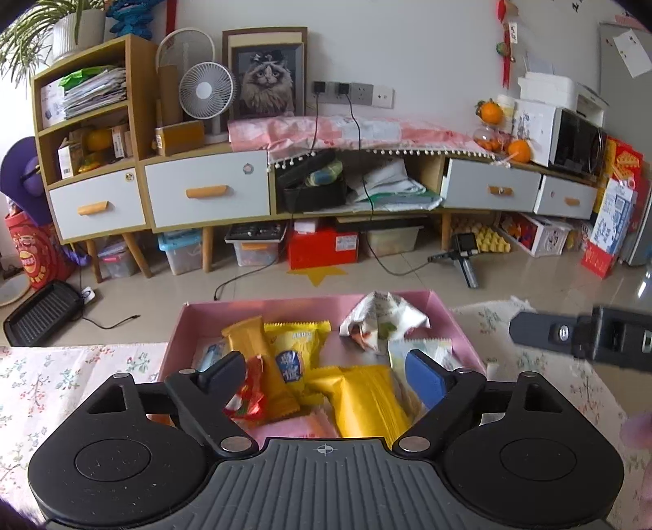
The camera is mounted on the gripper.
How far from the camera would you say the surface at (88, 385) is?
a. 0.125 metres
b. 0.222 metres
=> b
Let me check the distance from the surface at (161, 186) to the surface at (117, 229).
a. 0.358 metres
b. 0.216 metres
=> b
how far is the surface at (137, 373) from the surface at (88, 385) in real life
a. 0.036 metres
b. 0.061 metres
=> b
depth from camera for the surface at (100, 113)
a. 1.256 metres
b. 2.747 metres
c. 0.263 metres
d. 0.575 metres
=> d
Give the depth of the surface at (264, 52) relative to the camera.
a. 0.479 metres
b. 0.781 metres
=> b
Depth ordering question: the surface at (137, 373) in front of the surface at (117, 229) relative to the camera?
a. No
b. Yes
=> b
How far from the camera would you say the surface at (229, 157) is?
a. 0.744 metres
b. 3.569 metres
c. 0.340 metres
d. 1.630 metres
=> a
